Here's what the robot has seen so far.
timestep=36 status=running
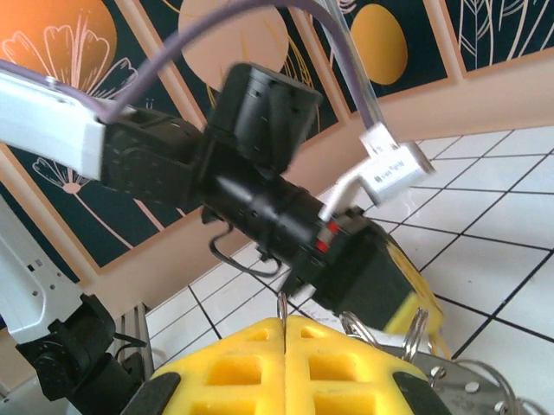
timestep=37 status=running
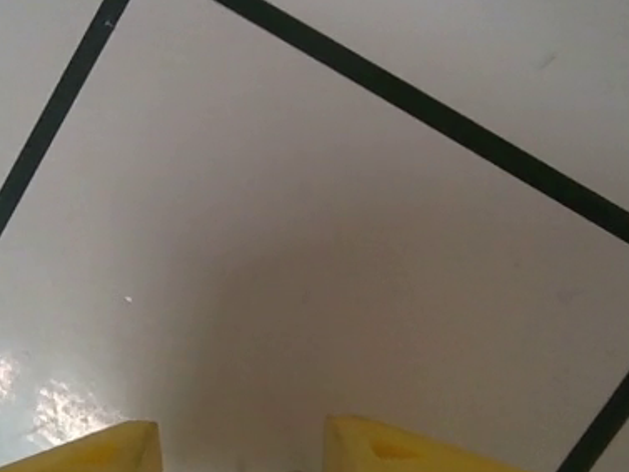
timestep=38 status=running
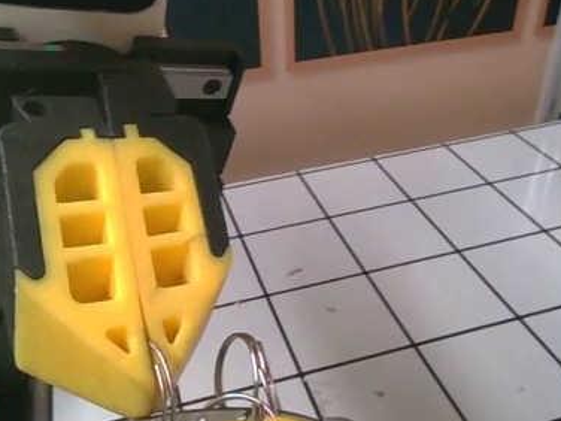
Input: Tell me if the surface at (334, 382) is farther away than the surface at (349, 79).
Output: no
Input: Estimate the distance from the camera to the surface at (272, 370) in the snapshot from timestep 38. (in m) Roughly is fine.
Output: 0.48m
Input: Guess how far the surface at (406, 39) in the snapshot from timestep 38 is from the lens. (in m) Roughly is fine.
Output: 0.78m
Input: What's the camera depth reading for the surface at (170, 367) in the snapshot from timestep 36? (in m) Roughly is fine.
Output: 0.07m
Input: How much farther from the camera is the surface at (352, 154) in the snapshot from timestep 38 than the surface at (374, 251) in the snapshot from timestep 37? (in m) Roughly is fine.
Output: 0.72m
